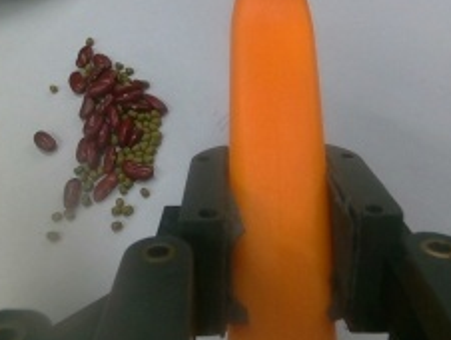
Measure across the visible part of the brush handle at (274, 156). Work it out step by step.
Actual span: about 2.1 cm
Endpoints: (228, 156), (326, 156)
Apparent span = 326 - 228 = 98 px
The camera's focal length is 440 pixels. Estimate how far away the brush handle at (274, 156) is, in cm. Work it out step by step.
Depth = focal length * actual span / apparent span = 440 * 2.1 / 98 = 9.4 cm
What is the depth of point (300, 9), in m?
0.109
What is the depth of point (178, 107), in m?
0.230
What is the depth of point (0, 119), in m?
0.245
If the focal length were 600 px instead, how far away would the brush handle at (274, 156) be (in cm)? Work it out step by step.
Depth = focal length * actual span / apparent span = 600 * 2.1 / 98 = 12.9 cm
